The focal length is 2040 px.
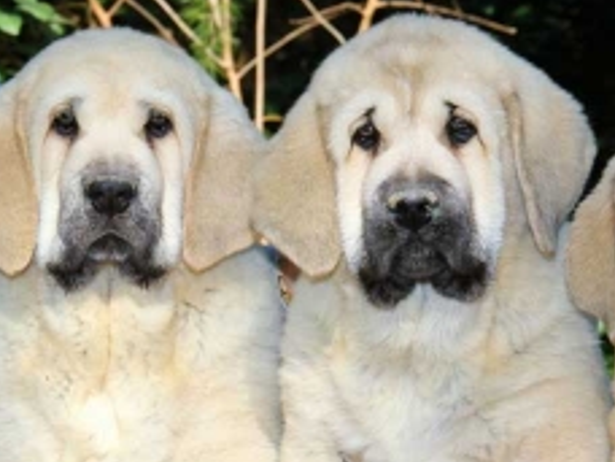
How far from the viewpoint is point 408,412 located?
13.2 ft

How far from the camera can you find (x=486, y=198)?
13.8ft

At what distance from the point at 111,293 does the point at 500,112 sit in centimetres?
89

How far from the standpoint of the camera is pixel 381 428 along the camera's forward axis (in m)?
4.02

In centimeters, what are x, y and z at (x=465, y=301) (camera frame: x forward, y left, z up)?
(410, -32, -14)

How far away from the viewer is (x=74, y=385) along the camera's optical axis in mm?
4099

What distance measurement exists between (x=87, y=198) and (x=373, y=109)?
631 millimetres

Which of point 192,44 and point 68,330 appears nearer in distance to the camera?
point 68,330

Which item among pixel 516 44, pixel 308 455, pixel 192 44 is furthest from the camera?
pixel 516 44

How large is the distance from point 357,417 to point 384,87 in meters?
0.71

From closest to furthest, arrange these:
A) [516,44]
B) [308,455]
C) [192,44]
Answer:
[308,455]
[192,44]
[516,44]

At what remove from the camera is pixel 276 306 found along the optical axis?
4375 mm

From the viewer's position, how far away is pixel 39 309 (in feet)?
13.8

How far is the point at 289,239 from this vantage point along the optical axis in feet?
13.6

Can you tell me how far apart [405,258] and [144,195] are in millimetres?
535

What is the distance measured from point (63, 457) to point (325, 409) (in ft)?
1.72

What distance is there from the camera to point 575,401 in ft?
13.0

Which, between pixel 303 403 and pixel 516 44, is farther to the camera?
pixel 516 44

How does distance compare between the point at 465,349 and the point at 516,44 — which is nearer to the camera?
the point at 465,349

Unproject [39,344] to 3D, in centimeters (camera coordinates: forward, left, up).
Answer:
(416, 54, -23)

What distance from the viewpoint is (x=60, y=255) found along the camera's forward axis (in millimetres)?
4144

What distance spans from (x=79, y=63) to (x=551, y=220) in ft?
3.39

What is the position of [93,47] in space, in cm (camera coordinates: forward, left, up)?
(436, 45, 38)
